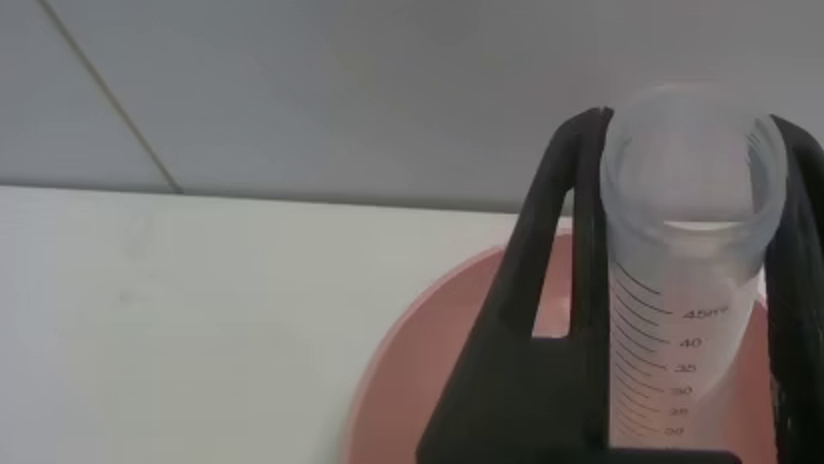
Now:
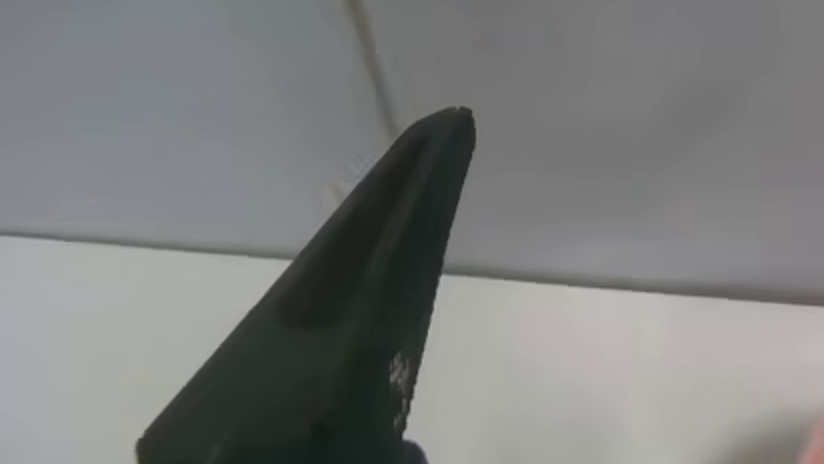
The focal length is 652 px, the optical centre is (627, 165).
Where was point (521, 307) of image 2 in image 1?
[255, 222]
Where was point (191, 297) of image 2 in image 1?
out of view
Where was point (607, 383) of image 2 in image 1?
[325, 288]
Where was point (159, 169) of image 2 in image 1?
out of view
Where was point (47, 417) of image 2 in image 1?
out of view
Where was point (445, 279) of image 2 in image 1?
[185, 199]
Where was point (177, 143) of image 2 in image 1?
out of view
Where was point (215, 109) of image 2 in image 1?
out of view
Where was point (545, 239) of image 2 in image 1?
[270, 154]
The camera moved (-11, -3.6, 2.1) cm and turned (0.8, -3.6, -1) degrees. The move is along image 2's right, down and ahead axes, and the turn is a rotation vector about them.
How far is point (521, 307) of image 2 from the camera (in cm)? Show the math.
Match in image 1: (255, 222)
Lens distortion: small
With the camera's turn undone = (255, 222) rotated by (-0.8, 3.6, 1) degrees = (306, 223)
Disparity in x = 306 − 521 = -215 px
Pixels from centre = 306 − 627 = -321 px
Depth = (focal length × move right − pixels from centre × move ahead) / disparity = (652 × (-11) − (-321) × 2.1) / (-215) = (-7172 − (-674.1)) / (-215) = -6497.9 / (-215) = 30.2 cm
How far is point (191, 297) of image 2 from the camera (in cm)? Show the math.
Match in image 1: out of view, so can't triangulate
Estimated depth ≈ 29.6 cm
